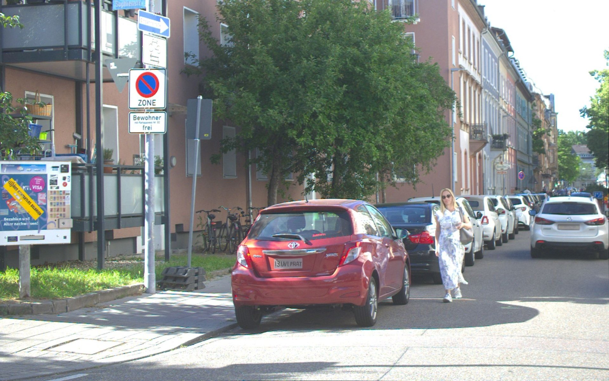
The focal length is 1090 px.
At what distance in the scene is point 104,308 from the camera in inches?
559

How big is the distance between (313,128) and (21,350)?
1817 centimetres

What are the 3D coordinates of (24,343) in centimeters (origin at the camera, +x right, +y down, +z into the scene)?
(-292, 164, 1143)

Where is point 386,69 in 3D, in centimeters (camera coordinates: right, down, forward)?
(198, -274, 2567)

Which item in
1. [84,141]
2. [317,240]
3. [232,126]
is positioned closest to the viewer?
[317,240]

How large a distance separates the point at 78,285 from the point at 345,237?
438 centimetres

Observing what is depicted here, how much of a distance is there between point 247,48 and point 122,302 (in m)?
11.4

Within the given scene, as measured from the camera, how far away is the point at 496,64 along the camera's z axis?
238ft

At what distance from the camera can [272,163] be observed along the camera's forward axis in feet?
95.5

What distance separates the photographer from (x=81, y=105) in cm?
2122

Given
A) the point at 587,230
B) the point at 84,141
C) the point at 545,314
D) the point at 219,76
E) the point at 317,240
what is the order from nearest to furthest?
the point at 317,240 < the point at 545,314 < the point at 84,141 < the point at 587,230 < the point at 219,76

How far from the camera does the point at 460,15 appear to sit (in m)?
51.9

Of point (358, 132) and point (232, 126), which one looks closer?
point (358, 132)

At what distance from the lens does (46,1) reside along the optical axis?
17711mm

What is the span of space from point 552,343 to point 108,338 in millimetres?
4742

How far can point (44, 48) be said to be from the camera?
17902 millimetres

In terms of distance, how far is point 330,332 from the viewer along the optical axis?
12502 mm

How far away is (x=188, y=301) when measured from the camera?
49.9ft

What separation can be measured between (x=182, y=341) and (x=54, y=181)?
2868 millimetres

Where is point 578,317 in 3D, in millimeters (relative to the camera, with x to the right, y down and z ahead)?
(3425, 1603, 13475)

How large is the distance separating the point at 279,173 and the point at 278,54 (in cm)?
831

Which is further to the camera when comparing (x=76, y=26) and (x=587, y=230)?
(x=587, y=230)

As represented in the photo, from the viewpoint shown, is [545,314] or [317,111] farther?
[317,111]
